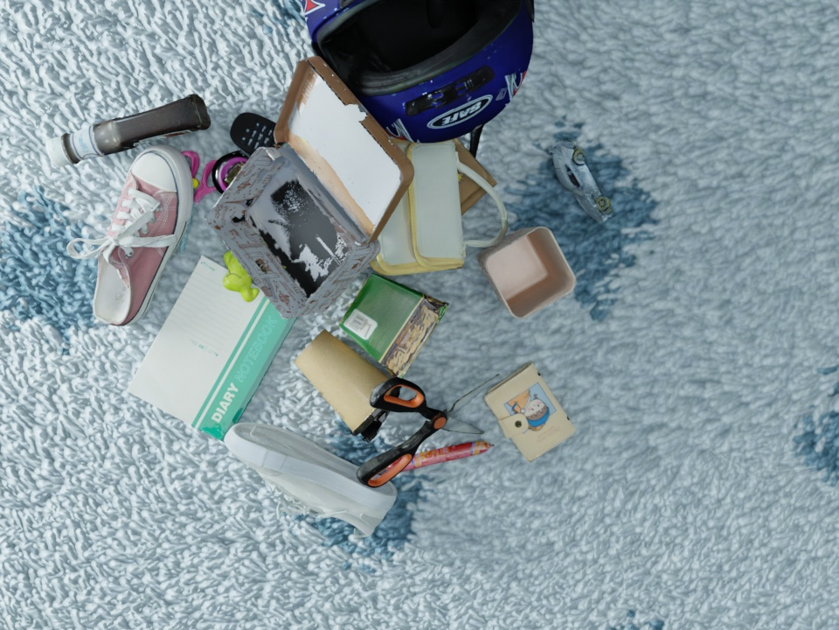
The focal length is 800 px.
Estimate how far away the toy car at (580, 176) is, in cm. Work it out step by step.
Opposite edges: (557, 141), (602, 222)
Actual size across the line of sight ≈ 11.9 cm
Size in the image = √((602 - 557)² + (222 - 141)²) = 93 px
Depth = focal length · actual size / size in the image = 800 · 11.9 / 93 = 102.4 cm
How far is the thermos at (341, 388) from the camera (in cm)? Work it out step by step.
Opposite edges: (306, 345), (374, 419)
Actual size across the line of sight ≈ 13.1 cm
Size in the image = √((374 - 306)² + (419 - 345)²) = 100 px
Depth = focal length · actual size / size in the image = 800 · 13.1 / 100 = 104.8 cm
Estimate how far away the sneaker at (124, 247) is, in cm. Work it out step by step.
Opposite edges: (178, 151), (93, 313)
Actual size across the line of sight ≈ 22.7 cm
Size in the image = √((178 - 93)² + (313 - 151)²) = 183 px
Depth = focal length · actual size / size in the image = 800 · 22.7 / 183 = 99.2 cm
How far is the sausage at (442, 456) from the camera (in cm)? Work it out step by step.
Opposite edges: (406, 466), (491, 446)
Actual size across the line of sight ≈ 12.0 cm
Size in the image = √((491 - 406)² + (466 - 446)²) = 87 px
Depth = focal length · actual size / size in the image = 800 · 12.0 / 87 = 110.3 cm
